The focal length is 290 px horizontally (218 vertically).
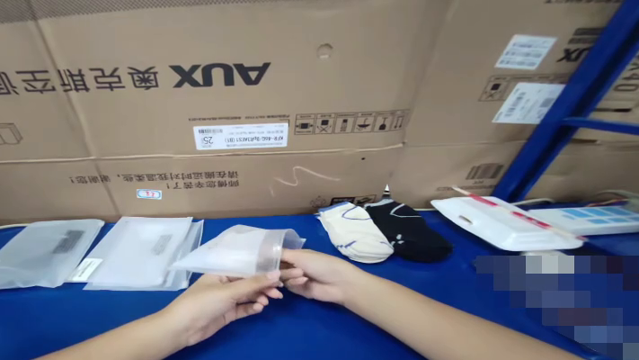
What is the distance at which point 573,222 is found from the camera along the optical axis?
62.6cm

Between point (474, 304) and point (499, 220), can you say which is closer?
point (474, 304)

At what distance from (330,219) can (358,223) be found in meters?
0.048

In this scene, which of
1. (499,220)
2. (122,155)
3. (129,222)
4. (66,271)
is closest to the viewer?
(66,271)

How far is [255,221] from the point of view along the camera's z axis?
53.7cm

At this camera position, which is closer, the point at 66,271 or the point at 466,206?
the point at 66,271

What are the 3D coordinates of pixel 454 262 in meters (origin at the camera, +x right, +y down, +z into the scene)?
(0.193, 0.167, 0.485)

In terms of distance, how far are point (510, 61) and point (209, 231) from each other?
562mm

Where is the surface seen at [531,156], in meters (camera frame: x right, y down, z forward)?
(0.353, -0.047, 0.640)

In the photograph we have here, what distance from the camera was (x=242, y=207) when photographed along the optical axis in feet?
1.747

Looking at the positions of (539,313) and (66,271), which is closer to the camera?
(66,271)

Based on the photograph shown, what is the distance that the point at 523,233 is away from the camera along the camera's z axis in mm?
524

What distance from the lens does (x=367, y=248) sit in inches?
17.71

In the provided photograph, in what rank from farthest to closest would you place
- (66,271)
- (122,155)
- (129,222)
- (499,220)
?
1. (499,220)
2. (129,222)
3. (122,155)
4. (66,271)

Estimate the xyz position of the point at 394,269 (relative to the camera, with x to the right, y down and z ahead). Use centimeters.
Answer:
(10.7, 17.9, 46.1)

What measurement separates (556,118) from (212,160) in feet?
1.824

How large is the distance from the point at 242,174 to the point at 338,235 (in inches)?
8.34

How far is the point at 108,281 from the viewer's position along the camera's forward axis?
315 mm

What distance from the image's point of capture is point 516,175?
663 millimetres

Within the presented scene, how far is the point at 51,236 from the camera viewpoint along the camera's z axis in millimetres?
366

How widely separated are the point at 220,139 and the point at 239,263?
25.5cm

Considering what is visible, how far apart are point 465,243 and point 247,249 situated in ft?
1.158

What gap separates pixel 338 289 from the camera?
31.4 cm
